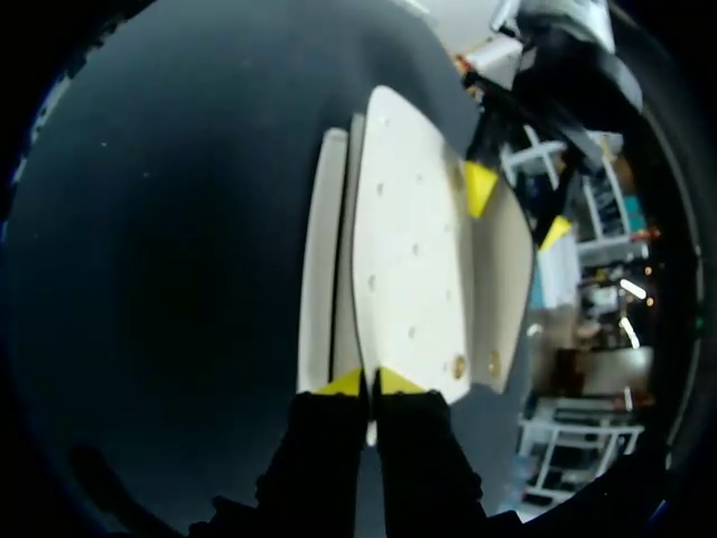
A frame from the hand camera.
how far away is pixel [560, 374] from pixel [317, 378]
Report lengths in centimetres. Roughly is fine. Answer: 460 centimetres
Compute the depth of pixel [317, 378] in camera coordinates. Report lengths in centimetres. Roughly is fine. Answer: 13 centimetres
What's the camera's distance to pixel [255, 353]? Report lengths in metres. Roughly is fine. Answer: 0.12 metres
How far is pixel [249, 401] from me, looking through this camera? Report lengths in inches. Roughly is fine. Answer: 4 inches
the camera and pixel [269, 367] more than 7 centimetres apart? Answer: Yes
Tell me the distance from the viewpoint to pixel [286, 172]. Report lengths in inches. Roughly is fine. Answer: 5 inches
